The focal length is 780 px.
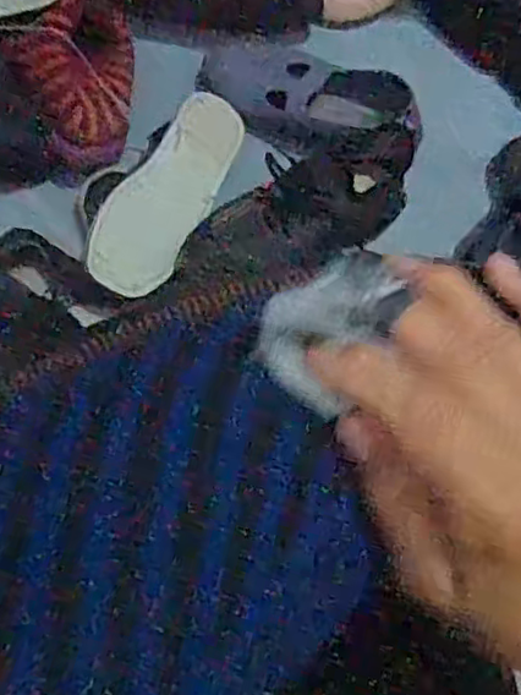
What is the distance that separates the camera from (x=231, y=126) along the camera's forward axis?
0.752 m

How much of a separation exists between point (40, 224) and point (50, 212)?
0.69 inches

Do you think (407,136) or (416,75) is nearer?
(407,136)

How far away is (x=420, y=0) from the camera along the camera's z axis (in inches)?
32.01

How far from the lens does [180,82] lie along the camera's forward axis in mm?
786

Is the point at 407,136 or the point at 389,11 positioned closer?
the point at 407,136

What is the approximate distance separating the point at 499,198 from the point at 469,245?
56 millimetres

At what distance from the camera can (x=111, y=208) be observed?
0.709m

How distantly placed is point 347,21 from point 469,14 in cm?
12.6

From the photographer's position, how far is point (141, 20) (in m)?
0.755

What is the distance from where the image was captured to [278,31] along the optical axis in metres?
0.810

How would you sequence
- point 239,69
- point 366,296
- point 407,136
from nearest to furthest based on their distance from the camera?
point 366,296 → point 407,136 → point 239,69

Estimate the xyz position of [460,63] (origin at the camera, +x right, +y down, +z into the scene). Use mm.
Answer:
(207, -295, 800)

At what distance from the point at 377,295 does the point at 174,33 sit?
24.77 inches

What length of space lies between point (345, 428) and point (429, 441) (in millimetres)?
27

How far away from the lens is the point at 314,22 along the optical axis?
0.818 m

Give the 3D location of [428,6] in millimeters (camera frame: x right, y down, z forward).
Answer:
(177, -360, 813)

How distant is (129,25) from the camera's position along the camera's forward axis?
749mm

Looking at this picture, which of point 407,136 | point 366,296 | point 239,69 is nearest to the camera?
point 366,296

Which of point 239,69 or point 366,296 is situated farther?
point 239,69

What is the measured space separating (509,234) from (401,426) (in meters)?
0.637

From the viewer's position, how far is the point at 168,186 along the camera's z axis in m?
0.733

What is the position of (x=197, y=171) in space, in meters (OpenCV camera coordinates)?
(-0.060, -0.169, 0.743)
